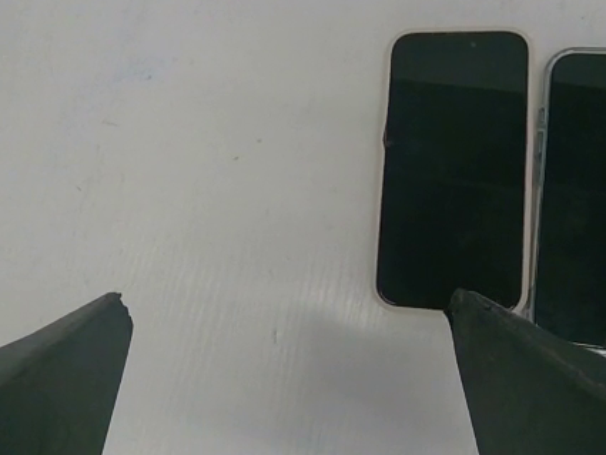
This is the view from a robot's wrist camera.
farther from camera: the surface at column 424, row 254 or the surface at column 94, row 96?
the surface at column 94, row 96

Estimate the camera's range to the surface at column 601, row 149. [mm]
about 272 mm

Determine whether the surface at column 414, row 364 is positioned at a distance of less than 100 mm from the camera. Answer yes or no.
no

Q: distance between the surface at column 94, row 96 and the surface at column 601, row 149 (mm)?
about 284 mm

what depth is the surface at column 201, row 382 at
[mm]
about 296 mm

